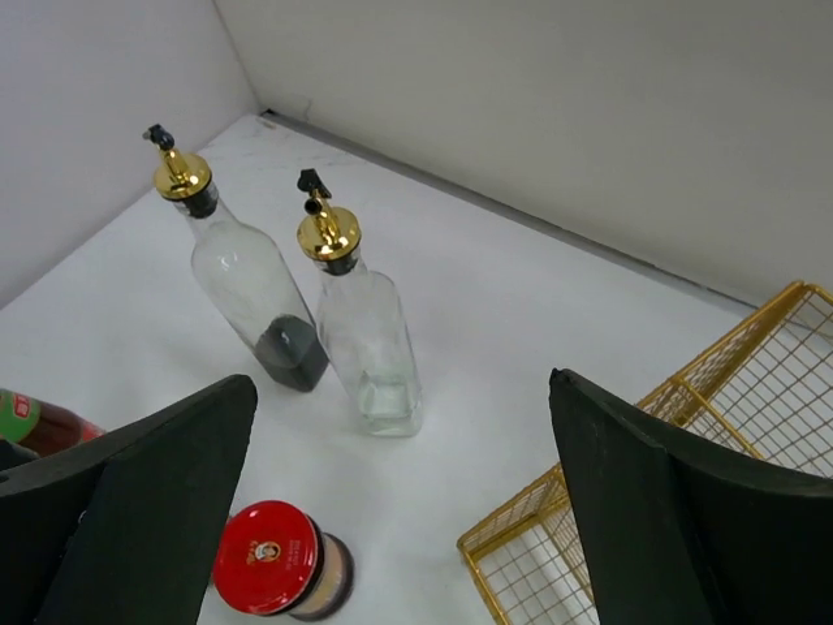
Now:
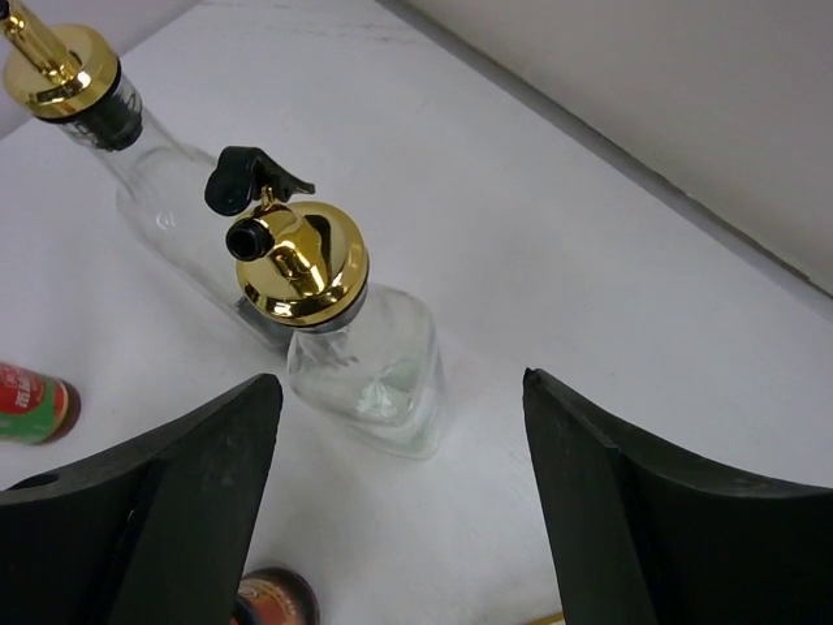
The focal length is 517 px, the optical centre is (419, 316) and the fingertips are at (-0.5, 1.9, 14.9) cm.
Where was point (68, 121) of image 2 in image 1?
[181, 200]
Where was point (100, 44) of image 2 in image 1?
[200, 162]
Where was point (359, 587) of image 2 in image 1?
[379, 539]
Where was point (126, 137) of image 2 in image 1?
[208, 211]
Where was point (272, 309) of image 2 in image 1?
[315, 254]
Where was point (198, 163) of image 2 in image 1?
[245, 230]
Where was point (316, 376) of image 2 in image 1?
[334, 312]
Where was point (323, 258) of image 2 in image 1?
[337, 227]
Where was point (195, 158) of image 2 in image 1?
[244, 227]
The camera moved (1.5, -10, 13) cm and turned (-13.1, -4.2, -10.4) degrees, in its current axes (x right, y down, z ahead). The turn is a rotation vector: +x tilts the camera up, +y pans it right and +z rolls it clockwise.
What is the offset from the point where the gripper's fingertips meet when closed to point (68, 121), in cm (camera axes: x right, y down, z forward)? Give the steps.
In image 1: (181, 200)
Lens distortion: small
Corrected for the turn = (181, 200) rotated by (13.1, 4.2, 10.4) degrees = (243, 31)
Disparity in x = 243 - 68 = 175 px
Pixels from centre = 243 - 419 = -176 px
Depth = (focal length * move right - pixels from centre * move ahead) / disparity = (517 * 1.5 - (-176) * 13) / 175 = (775.5 - (-2288)) / 175 = 3063.5 / 175 = 17.5 cm
Right of the camera ~ -12.1 cm
Down from the camera ~ -6.7 cm
From the fingertips = (right, down, depth) - fingertips = (-12.1, -6.7, 17.5) - (-0.5, 1.9, 14.9) = (-11.6, -8.6, 2.6) cm
Between the fingers? no
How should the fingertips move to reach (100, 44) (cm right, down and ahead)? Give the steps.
In image 1: (200, 162)
Lens distortion: small
Corrected for the turn = (200, 162) rotated by (13.1, 4.2, 10.4) degrees = (267, -10)
Disparity in x = 267 - 100 = 167 px
Pixels from centre = 267 - 419 = -152 px
Depth = (focal length * move right - pixels from centre * move ahead) / disparity = (517 * 1.5 - (-152) * 13) / 167 = (775.5 - (-1976)) / 167 = 2751.5 / 167 = 16.5 cm
Right of the camera ~ -10.3 cm
Down from the camera ~ -8.8 cm
From the fingertips = (right, down, depth) - fingertips = (-10.3, -8.8, 16.5) - (-0.5, 1.9, 14.9) = (-9.8, -10.7, 1.6) cm
Between the fingers? no
